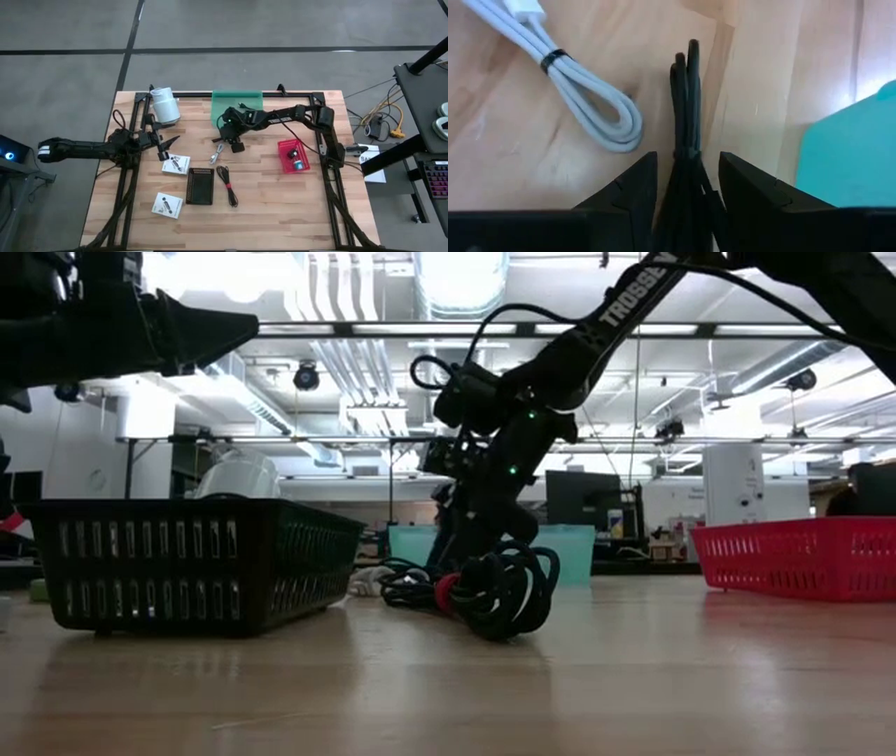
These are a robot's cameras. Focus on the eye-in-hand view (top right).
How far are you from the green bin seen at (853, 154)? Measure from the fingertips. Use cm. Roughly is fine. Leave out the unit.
7
